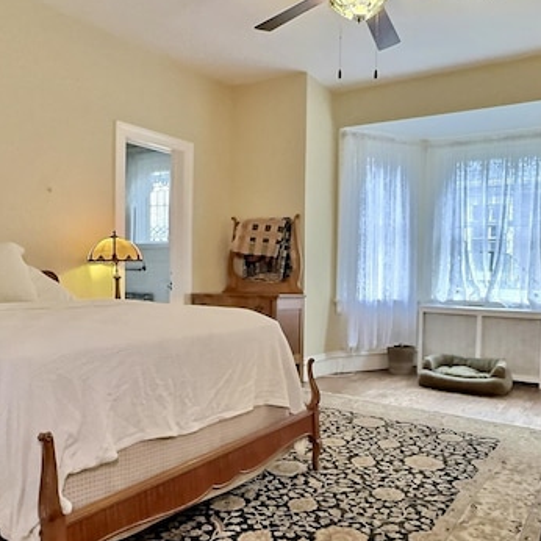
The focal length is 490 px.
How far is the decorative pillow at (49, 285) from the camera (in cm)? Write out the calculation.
Edges: (29, 267), (74, 299)
Actual size ≈ 34.2 cm
Size in the image = √((74 - 29)² + (299 - 267)²) = 55 px
Distance = focal length · actual size / size in the image = 490 · 34.2 / 55 = 304.7 cm
